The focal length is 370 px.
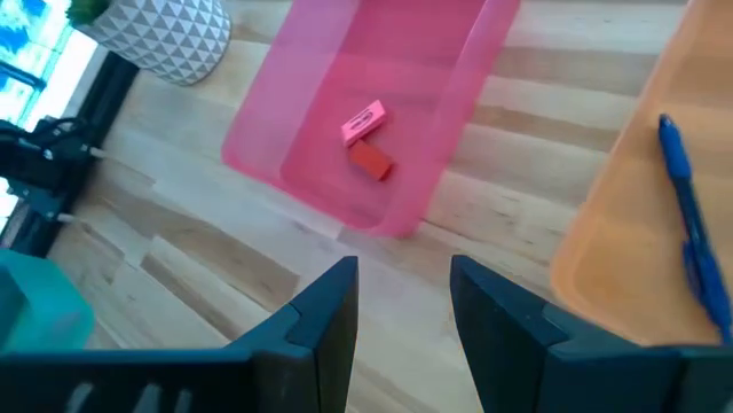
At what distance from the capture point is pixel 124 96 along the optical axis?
58.4 cm

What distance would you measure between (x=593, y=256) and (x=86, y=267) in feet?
1.981

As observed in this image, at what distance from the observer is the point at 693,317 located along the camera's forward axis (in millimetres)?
216

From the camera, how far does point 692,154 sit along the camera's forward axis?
9.33 inches

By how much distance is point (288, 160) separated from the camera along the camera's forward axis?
392 millimetres

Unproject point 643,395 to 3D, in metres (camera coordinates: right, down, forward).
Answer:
(0.030, 0.021, 0.042)

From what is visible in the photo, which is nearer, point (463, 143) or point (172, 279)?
point (463, 143)

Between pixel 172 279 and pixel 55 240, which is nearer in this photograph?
pixel 172 279

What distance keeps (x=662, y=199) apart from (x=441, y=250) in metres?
0.150

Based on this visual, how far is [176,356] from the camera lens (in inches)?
1.40

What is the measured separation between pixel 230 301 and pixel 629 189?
35.8 centimetres

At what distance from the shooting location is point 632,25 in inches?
10.76

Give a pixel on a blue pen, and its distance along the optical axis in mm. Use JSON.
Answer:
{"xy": [687, 224], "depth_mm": 224}

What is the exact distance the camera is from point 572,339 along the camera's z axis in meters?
0.062

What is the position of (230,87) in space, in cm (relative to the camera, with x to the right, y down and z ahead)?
(-18.1, -15.2, 46.9)

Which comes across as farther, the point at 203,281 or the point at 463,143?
the point at 203,281

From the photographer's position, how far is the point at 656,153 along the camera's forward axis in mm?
246

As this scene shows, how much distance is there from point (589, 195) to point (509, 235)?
60 millimetres
